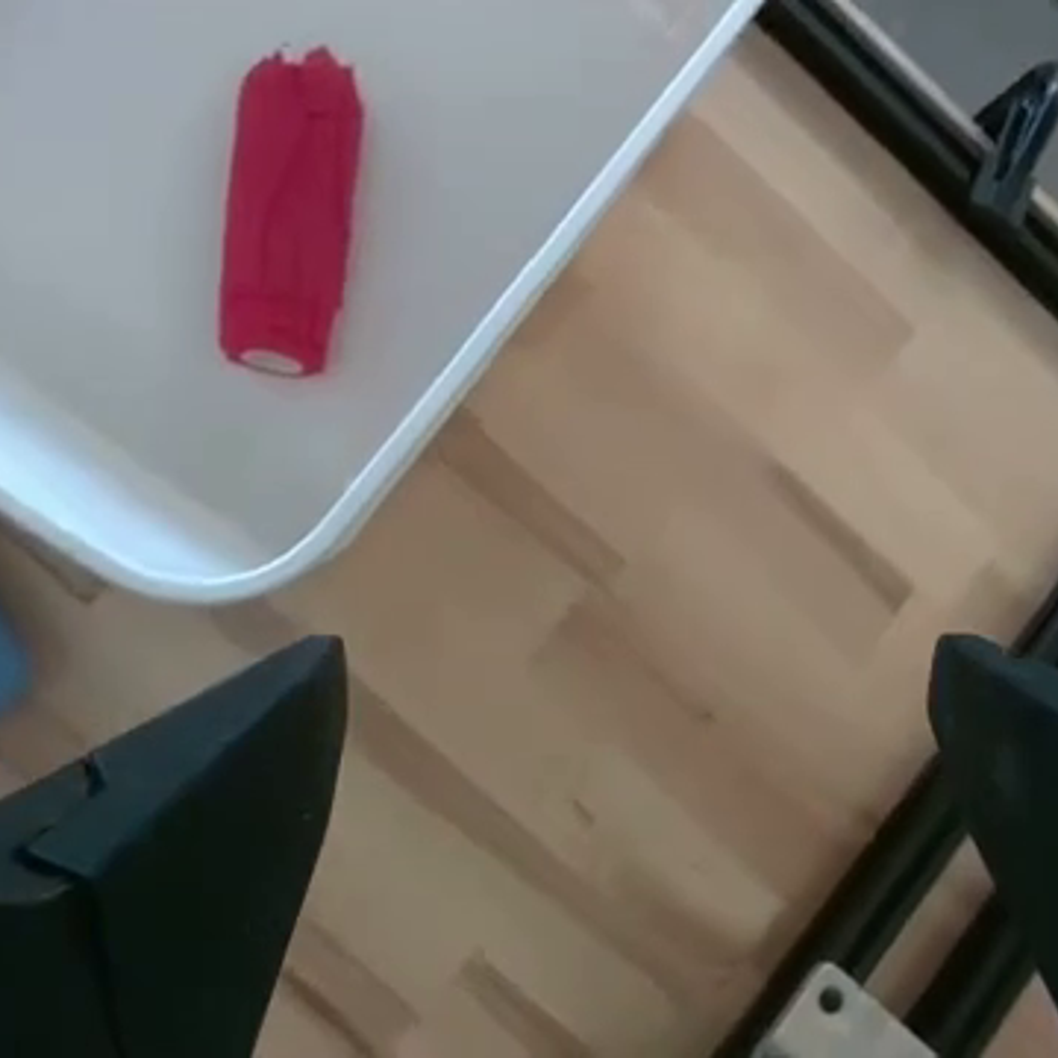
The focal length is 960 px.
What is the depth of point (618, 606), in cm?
37.3
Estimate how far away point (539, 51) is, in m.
0.376
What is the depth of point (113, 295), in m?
0.335
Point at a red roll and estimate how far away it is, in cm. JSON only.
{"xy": [301, 107], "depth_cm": 33.2}
